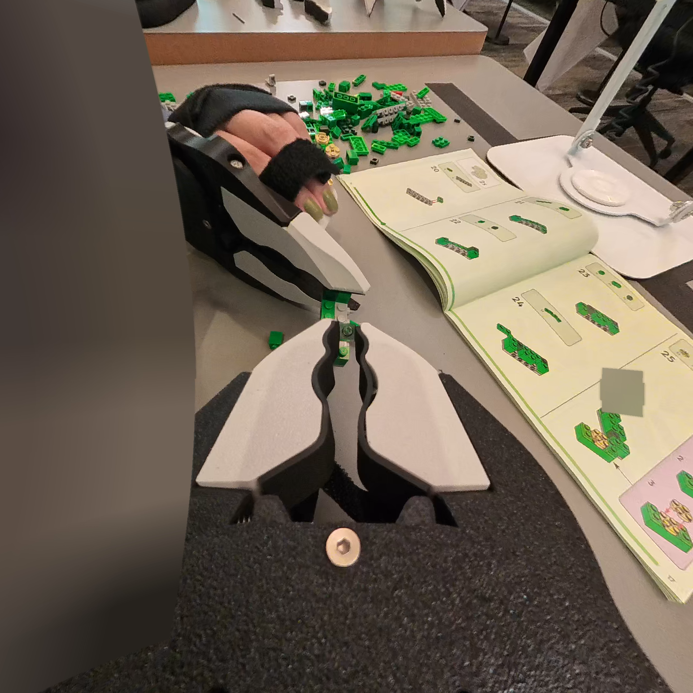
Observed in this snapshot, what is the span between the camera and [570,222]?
261 millimetres

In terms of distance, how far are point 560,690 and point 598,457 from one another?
19.8 cm

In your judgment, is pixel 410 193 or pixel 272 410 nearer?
pixel 272 410

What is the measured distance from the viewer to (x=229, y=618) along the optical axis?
0.042 metres

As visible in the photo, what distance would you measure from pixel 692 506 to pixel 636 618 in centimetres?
7.7

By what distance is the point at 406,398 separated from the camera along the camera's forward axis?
0.085 meters

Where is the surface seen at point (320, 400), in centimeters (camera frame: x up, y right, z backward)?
(-1.6, -0.8, -8.6)

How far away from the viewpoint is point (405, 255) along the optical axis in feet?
0.847

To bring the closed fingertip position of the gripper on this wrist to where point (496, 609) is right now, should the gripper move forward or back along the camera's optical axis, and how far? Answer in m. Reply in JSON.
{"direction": "back", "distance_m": 0.101}

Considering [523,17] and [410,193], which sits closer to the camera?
[410,193]

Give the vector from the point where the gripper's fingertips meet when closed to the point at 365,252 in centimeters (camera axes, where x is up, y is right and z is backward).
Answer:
(7.3, 1.6, -11.2)

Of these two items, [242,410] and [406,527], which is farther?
[242,410]

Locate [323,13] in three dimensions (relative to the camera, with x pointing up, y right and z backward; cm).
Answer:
(49.5, -3.4, -43.2)

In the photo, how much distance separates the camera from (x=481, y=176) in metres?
0.330

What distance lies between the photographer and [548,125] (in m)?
0.412

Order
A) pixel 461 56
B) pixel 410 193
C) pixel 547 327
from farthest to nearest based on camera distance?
pixel 461 56, pixel 410 193, pixel 547 327

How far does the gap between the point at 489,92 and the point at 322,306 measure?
0.518m

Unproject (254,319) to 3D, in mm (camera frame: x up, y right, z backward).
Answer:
(20, -67, -212)

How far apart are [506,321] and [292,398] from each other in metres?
0.205

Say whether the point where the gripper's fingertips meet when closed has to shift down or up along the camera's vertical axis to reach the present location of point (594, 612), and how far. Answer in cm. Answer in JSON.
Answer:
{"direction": "down", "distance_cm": 5.1}

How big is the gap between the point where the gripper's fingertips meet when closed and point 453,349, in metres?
0.107

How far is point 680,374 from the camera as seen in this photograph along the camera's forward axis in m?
0.219

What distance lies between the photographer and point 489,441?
0.073 metres

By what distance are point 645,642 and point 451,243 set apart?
0.835ft

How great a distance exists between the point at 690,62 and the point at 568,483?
2.051 metres

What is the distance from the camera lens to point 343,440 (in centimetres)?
17.5

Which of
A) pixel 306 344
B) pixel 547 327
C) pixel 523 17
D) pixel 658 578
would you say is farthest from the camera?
pixel 523 17
